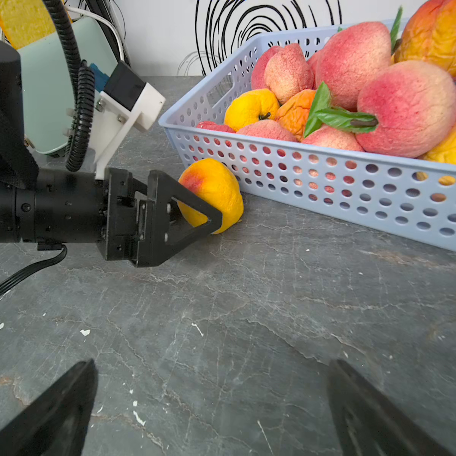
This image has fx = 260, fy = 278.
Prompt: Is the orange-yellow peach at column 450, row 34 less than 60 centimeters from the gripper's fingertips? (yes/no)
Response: yes

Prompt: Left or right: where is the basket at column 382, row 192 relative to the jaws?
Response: right

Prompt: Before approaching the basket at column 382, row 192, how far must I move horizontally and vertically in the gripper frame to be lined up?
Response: right by 13.5 centimeters, then up by 2.0 centimeters

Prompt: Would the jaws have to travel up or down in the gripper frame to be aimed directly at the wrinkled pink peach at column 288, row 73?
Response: up

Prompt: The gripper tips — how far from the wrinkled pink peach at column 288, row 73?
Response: approximately 32.6 centimeters

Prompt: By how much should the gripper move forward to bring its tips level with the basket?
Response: approximately 13.2 centimeters

